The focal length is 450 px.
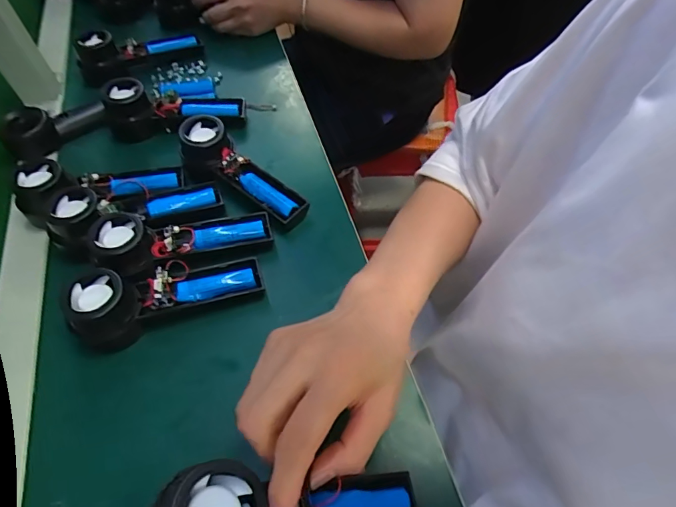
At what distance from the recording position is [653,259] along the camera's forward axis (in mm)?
204

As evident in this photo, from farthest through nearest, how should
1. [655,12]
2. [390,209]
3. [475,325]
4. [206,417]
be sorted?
[390,209], [206,417], [475,325], [655,12]

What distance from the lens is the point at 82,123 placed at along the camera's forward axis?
0.54 meters

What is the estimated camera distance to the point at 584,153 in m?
0.28

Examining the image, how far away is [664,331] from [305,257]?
0.30 m

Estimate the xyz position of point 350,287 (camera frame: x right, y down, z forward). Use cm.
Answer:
(0.9, 2.5, 33.2)

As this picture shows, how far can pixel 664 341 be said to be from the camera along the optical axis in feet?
0.63

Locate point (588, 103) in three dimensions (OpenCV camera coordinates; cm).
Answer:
(15.2, -9.1, 27.0)

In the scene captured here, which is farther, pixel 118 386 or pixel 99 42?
pixel 99 42

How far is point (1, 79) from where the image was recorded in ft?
1.80

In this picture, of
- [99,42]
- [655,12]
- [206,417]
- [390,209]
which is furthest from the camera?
[390,209]

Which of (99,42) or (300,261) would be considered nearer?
(300,261)

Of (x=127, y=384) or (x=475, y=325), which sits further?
(x=127, y=384)

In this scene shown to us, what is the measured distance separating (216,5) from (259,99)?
0.599 ft

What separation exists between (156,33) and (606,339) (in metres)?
0.77

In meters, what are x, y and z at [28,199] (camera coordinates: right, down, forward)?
(-0.296, -0.051, 0.429)

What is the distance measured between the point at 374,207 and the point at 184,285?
40.38 inches

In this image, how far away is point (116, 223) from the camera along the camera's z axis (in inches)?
16.05

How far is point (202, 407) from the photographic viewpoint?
35.3cm

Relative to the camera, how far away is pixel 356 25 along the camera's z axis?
0.62 m

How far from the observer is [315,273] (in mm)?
426

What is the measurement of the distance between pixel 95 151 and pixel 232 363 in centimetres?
33.9

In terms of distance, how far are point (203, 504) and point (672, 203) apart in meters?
0.26
